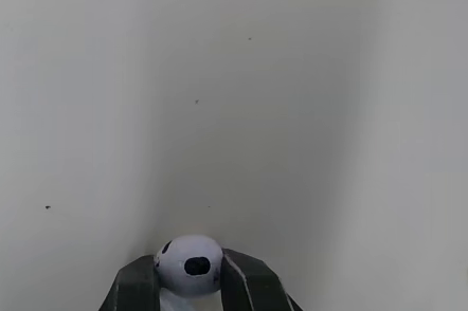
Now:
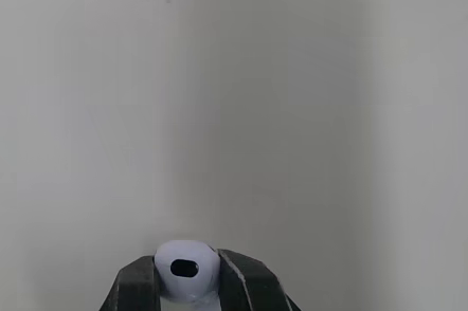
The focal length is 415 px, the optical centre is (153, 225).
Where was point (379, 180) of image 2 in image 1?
out of view
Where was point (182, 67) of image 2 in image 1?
out of view
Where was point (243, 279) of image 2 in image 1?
on the gripper
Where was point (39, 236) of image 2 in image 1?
[356, 202]
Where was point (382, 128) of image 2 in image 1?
out of view
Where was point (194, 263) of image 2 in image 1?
moved
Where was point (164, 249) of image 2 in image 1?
moved
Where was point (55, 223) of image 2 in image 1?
[378, 195]
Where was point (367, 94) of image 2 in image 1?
out of view
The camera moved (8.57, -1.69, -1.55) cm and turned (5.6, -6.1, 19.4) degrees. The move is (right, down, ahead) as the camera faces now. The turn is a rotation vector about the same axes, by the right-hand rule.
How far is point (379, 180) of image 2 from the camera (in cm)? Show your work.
Same point in image 1: out of view, so can't triangulate
Depth by eye ≈ 10.9 cm
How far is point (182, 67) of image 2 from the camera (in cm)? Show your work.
Same point in image 1: out of view, so can't triangulate
Depth by eye ≈ 10.2 cm
